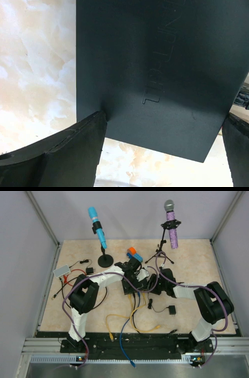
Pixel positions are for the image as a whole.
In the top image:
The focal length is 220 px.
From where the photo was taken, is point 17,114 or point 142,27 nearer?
point 142,27

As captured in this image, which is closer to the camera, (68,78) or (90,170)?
(90,170)

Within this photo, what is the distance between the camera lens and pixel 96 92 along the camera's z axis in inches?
5.75

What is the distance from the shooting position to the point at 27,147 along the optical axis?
96mm

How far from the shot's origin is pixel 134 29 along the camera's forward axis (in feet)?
0.379

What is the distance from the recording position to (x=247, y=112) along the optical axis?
0.149 metres

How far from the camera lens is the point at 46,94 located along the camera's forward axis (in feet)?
0.646

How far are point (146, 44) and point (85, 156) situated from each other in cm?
6.7

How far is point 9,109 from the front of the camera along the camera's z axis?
0.220 m

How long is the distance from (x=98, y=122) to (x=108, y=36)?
53 mm

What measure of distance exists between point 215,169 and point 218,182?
1.9 centimetres

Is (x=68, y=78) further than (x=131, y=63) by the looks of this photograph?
Yes

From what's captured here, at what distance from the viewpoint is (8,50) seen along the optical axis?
0.597ft

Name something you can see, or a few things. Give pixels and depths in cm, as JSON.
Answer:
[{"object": "flat black box", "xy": [157, 44], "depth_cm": 11.6}]

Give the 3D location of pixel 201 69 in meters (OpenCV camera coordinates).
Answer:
(0.043, -0.014, 0.116)

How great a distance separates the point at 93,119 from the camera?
131 mm

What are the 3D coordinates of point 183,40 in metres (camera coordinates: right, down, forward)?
(0.031, -0.028, 0.111)

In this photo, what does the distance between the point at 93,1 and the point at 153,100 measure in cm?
6.6
